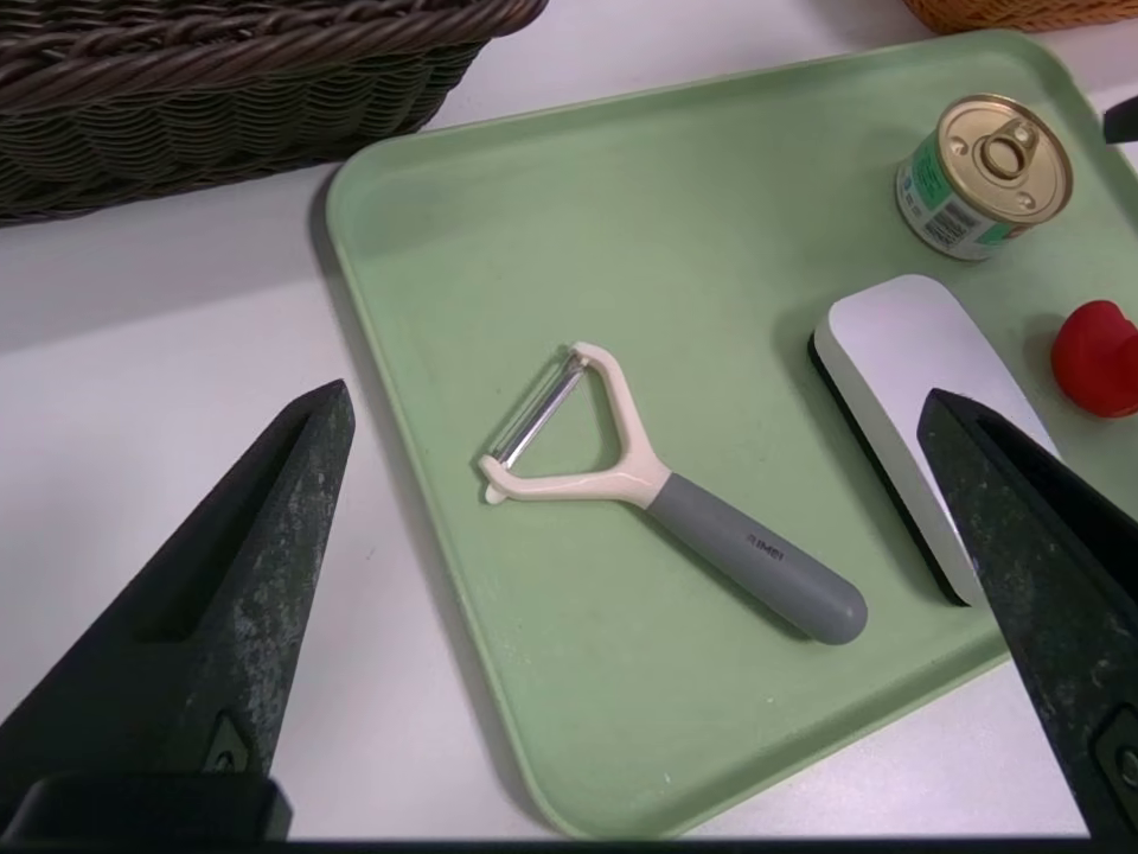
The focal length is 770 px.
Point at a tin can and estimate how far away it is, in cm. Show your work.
Pixel: (983, 179)
Edges: (913, 228), (1047, 127)
Span in the image = √((1047 − 913)² + (228 − 127)²) = 168 px
Actual span ≈ 7.3 cm
Depth = focal length × actual span ÷ span in the image = 770 × 7.3 ÷ 168 = 33.5 cm
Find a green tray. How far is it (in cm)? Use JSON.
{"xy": [656, 223], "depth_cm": 32.3}
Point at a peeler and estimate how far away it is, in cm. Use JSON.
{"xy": [804, 591], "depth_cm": 26.0}
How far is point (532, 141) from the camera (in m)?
0.32
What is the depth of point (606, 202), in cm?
32.2
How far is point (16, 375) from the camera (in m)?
0.26
